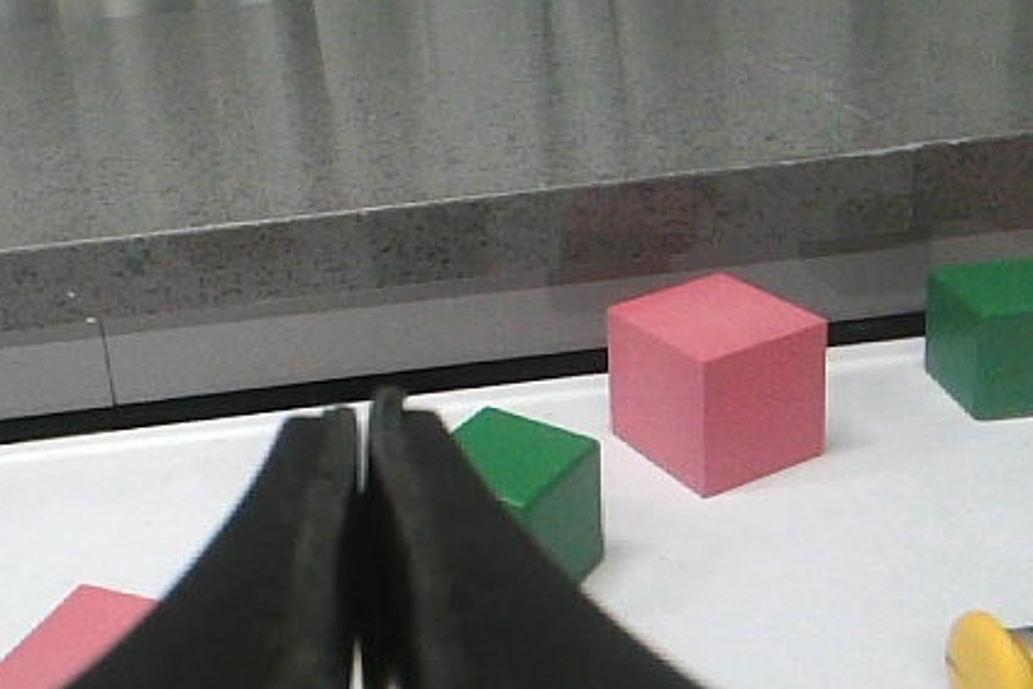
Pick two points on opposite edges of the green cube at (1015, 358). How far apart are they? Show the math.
Actual span ≈ 6.8 cm
Endpoints: (1015, 260), (1015, 416)
Apparent span = 416 - 260 = 156 px
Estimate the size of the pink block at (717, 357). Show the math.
Actual span ≈ 9.3 cm
Endpoints: (717, 274), (717, 492)
Apparent span = 492 - 274 = 218 px
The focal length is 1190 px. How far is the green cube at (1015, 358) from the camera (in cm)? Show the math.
Depth = focal length * actual span / apparent span = 1190 * 6.8 / 156 = 51.9 cm
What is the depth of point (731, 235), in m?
0.543
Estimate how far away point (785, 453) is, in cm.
47.5
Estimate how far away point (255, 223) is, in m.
0.533
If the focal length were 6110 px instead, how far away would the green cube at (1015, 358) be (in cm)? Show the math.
Depth = focal length * actual span / apparent span = 6110 * 6.8 / 156 = 266.3 cm
